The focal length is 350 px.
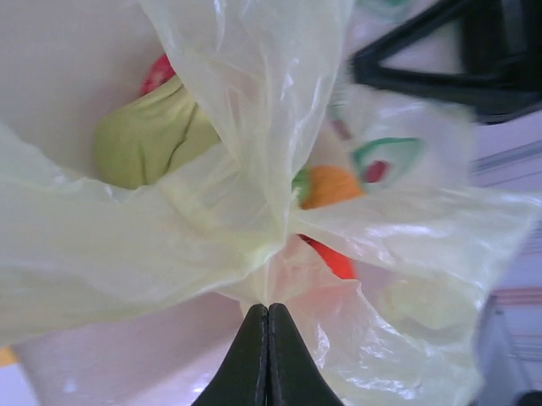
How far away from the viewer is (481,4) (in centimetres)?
16.7

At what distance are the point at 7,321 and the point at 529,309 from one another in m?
0.700

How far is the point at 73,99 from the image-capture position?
0.226 metres

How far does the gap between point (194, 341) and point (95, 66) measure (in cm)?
20.3

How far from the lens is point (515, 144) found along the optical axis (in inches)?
20.42

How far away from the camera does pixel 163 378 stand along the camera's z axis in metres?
0.220

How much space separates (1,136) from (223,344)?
193 millimetres

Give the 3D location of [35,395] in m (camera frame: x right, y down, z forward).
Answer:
(-0.117, 0.096, 0.172)

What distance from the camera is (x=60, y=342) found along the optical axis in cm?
18.9

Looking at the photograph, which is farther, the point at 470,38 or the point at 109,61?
the point at 109,61

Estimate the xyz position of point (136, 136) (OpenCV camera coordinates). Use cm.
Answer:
(-8.7, -4.3, 22.5)

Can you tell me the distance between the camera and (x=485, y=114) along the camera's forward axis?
7.00 inches

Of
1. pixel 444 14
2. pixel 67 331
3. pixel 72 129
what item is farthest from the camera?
pixel 72 129

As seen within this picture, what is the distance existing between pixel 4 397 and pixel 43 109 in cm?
15.8

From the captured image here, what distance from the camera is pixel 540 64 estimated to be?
154 mm

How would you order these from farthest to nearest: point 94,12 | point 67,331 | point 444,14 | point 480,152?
1. point 480,152
2. point 94,12
3. point 67,331
4. point 444,14

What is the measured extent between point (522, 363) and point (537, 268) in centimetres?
18.1

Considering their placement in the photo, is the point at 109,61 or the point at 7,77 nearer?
the point at 7,77

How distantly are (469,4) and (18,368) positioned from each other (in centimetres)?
28.0

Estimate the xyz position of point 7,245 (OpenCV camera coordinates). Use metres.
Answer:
(-0.139, 0.022, 0.181)

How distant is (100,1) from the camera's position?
255 millimetres

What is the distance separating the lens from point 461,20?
17.3 cm

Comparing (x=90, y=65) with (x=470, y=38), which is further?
(x=90, y=65)
